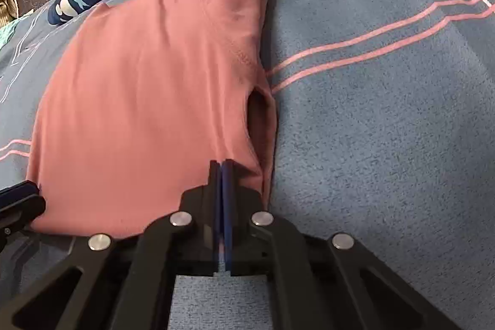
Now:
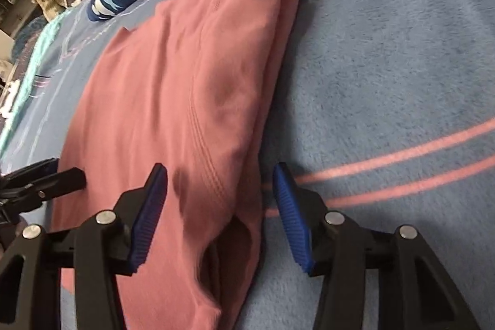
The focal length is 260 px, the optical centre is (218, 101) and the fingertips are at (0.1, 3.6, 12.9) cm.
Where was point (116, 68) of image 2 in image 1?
[105, 27]
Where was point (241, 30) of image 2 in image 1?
out of view
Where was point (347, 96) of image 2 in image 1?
[318, 14]
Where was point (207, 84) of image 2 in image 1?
[223, 1]
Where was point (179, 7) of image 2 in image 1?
out of view
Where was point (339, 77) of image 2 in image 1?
[310, 5]
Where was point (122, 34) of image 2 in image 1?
[105, 8]
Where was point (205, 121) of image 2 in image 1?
[225, 21]
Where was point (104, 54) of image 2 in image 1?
[86, 22]
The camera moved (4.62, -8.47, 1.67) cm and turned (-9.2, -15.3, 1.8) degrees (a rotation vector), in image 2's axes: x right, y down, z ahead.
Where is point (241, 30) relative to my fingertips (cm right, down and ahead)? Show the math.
Match in image 1: out of view, so can't triangulate
Estimated depth ≈ 13.2 cm
Right of the camera = (x - centre x) · depth / focal length = (241 - 218) · 13.2 / 260 = 1.2 cm
Down from the camera = (y - centre y) · depth / focal length = (30 - 101) · 13.2 / 260 = -3.6 cm
From the fingertips = (right, down, depth) - fingertips = (1.2, -3.6, 13.2) - (0.1, 3.6, 12.9) = (1.1, -7.2, 0.3) cm
Between the fingers? no
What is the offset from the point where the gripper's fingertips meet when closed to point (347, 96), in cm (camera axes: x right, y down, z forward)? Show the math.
Match in image 1: (318, 14)
Lens distortion: too large to triangulate
Estimated depth ≈ 11.0 cm
Right of the camera ≈ 6.0 cm
Down from the camera ≈ -0.2 cm
From the fingertips = (right, down, depth) - fingertips = (6.0, -0.2, 11.0) - (0.1, 3.6, 12.9) = (5.9, -3.8, -1.9) cm
Between the fingers? no
